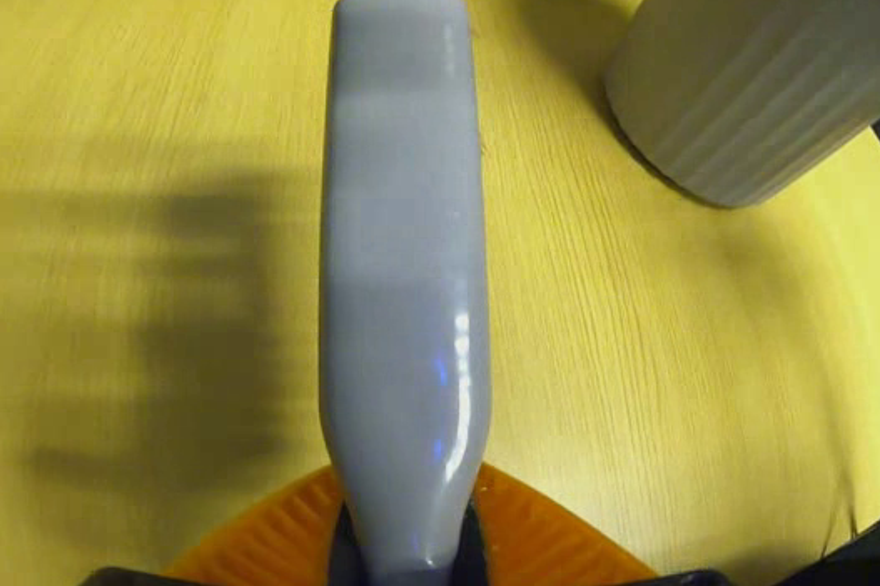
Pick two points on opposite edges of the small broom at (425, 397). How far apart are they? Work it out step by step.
Real size ≈ 3.4 cm
Edges: (321, 397), (488, 397)
Size in pixels = 488 − 321 = 167 px
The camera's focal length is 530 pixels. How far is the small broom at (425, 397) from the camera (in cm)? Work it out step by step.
Depth = focal length × real size / size in pixels = 530 × 3.4 / 167 = 10.8 cm
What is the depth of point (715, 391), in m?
0.265
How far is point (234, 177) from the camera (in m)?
0.272
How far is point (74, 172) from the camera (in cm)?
25.3
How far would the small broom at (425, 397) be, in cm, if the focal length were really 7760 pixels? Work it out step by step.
Depth = focal length × real size / size in pixels = 7760 × 3.4 / 167 = 158.0 cm
